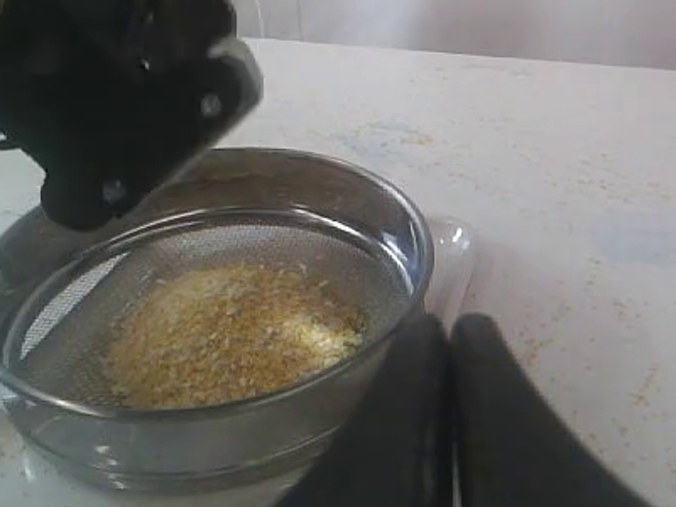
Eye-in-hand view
How much more must the gripper move forward for its fingers to be level with the sieve? Use cm. Answer: 28 cm.
How far left/right must the TCP travel to sit in line with the sieve? Use cm. Answer: Left: 19 cm.
